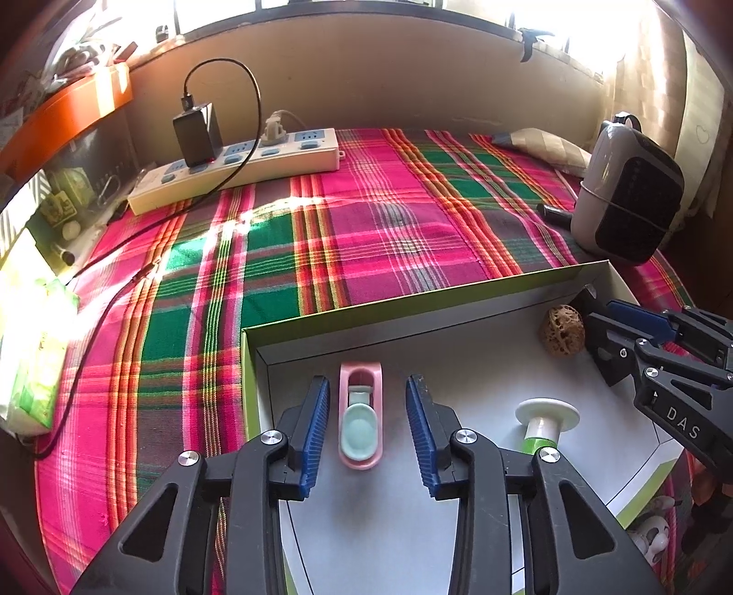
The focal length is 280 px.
Quick check: width of the pink case (inches)? Just the number.
0.7
Given the power strip and the walnut, return the one closer to the camera.
walnut
